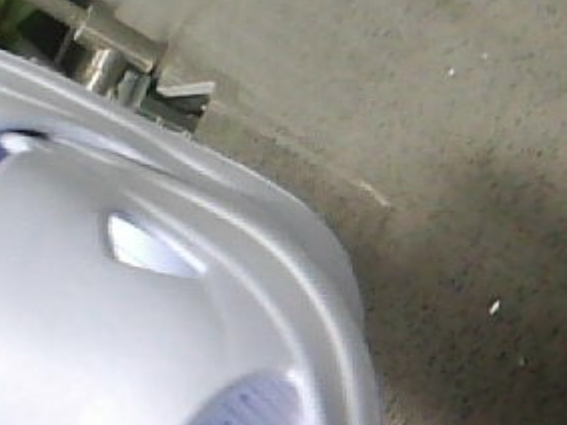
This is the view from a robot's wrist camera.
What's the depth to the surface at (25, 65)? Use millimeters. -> 314 millimeters
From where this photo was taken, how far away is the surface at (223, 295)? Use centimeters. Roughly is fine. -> 21 centimeters
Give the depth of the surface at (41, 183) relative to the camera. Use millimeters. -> 243 millimeters
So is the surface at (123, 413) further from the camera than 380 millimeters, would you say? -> no
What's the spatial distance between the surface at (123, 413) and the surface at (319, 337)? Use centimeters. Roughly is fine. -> 4 centimeters
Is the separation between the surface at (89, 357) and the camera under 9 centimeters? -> no
